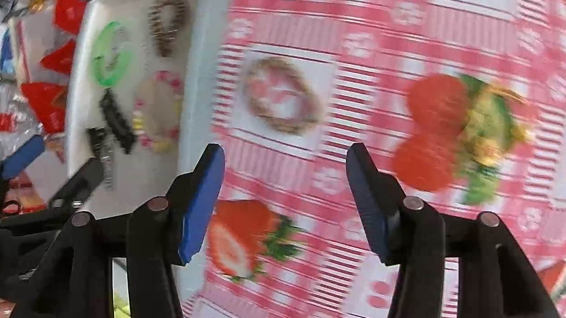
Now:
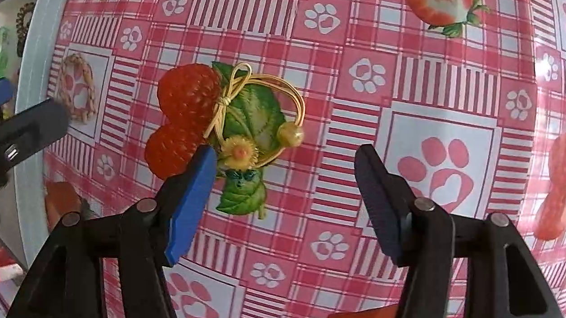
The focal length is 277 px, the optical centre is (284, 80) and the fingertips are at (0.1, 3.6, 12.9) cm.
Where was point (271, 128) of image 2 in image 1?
[503, 129]
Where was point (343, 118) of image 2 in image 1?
[546, 119]
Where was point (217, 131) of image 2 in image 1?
[468, 135]
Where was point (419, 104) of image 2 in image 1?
out of view
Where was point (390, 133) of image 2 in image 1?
out of view
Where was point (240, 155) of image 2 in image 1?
[490, 154]
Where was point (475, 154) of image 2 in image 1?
out of view
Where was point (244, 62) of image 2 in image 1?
[483, 75]
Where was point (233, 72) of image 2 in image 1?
[485, 84]
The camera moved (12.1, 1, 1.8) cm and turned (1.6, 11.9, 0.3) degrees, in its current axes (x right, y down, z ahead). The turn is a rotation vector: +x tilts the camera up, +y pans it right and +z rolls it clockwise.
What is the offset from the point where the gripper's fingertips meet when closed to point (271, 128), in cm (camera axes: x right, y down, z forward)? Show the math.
Same point in image 1: (503, 129)
Lens distortion: too large to triangulate
Estimated depth: about 14.5 cm
Right of the camera = (x - centre x) * depth / focal length = (271 - 284) * 14.5 / 277 = -0.7 cm
Down from the camera = (y - centre y) * depth / focal length = (128 - 80) * 14.5 / 277 = 2.5 cm
From the fingertips = (right, down, depth) - fingertips = (-0.7, 2.5, 14.5) - (0.1, 3.6, 12.9) = (-0.8, -1.1, 1.6) cm
Is that point where the fingertips would close? no
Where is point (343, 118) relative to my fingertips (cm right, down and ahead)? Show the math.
Same point in image 1: (546, 119)
Lens distortion: too large to triangulate
Estimated depth: about 13.9 cm
Right of the camera = (x - centre x) * depth / focal length = (343 - 284) * 13.9 / 277 = 3.0 cm
Down from the camera = (y - centre y) * depth / focal length = (118 - 80) * 13.9 / 277 = 1.9 cm
From the fingertips = (right, down, depth) - fingertips = (3.0, 1.9, 13.9) - (0.1, 3.6, 12.9) = (2.9, -1.7, 1.0) cm
Is that point where the fingertips would close? maybe
